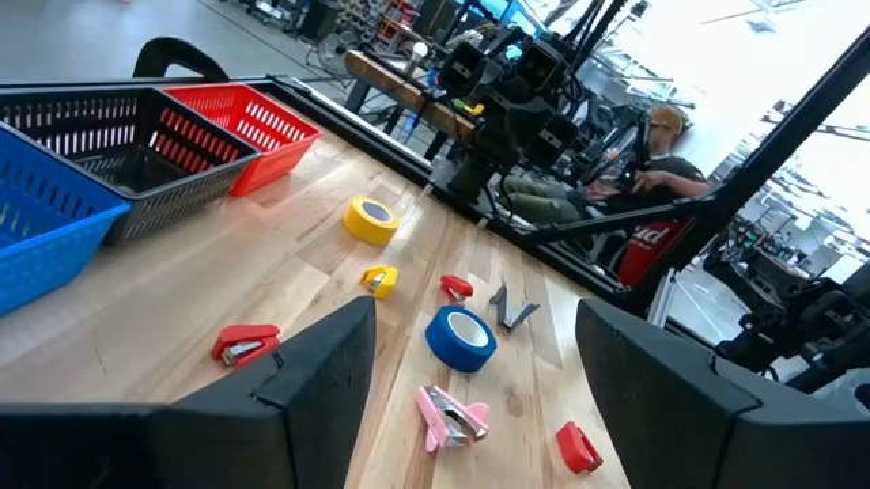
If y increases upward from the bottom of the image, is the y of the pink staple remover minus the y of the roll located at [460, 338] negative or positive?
negative
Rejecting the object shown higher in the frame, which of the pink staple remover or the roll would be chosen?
the pink staple remover
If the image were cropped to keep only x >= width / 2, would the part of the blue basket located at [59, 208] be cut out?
yes
